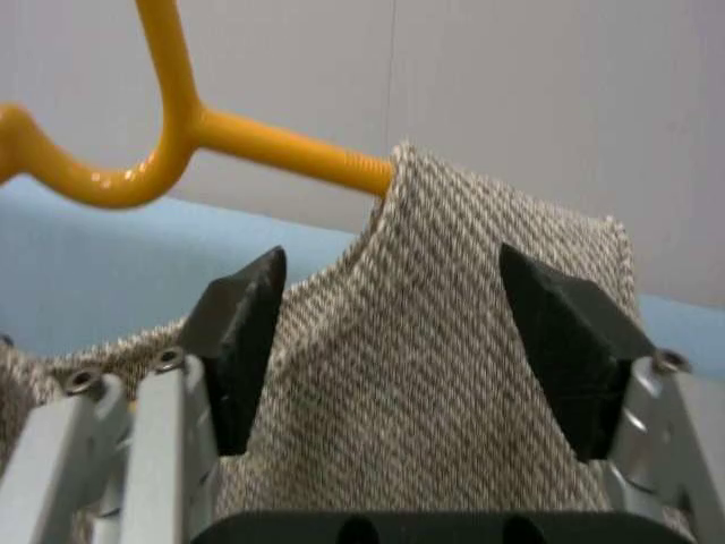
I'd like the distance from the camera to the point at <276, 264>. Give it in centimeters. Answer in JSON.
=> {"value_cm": 12.8}
